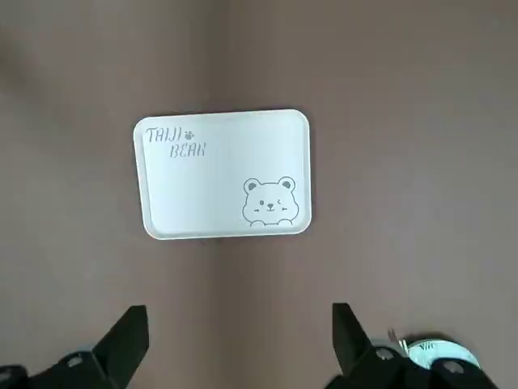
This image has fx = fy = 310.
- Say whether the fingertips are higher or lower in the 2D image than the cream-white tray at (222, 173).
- lower
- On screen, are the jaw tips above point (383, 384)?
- yes
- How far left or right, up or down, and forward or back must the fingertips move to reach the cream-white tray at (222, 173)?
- 2.4 inches left / 1.8 inches up / 16.3 inches forward
